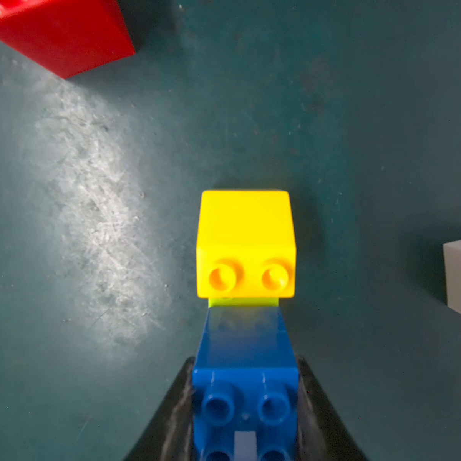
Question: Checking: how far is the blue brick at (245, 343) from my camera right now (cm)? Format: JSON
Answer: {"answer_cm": 8.7}

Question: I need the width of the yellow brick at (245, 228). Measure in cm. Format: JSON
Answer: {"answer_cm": 3.5}

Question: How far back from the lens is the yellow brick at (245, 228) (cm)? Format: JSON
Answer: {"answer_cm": 9.4}

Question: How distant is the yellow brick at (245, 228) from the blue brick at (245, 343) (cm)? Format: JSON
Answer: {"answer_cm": 3.7}

